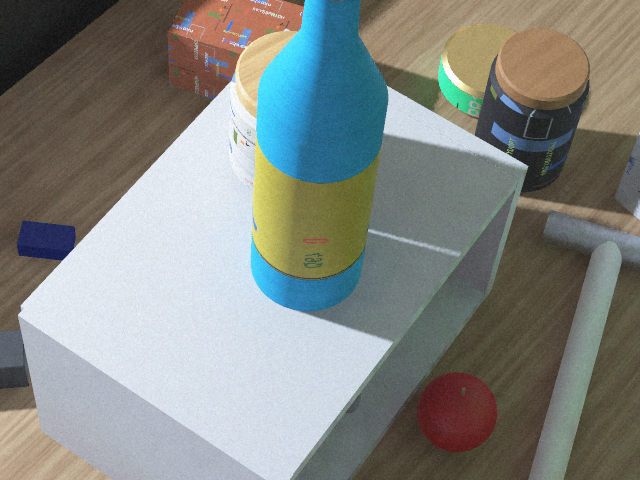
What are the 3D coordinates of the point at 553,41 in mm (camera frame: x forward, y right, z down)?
(1240, 186, -158)

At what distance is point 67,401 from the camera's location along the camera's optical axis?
1.087 metres

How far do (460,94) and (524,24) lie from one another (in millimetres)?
125

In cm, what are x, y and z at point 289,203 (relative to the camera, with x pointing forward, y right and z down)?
(93.7, -1.8, -2.2)

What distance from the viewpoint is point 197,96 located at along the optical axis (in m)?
1.350

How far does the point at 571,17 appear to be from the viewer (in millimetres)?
1425

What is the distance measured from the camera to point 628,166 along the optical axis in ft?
4.186

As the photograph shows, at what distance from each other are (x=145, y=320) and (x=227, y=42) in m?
0.343

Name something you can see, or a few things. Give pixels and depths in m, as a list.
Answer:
- jar [535,102]: 1.212 m

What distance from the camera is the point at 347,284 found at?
1.031m

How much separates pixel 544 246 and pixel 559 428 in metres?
0.180

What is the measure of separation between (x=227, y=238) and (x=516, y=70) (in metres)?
0.298

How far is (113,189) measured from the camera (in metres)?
1.292

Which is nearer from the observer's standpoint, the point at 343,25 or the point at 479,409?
the point at 343,25

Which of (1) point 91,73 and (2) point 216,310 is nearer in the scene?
(2) point 216,310

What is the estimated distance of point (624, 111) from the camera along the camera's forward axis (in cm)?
137.0

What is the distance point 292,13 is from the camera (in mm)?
1311
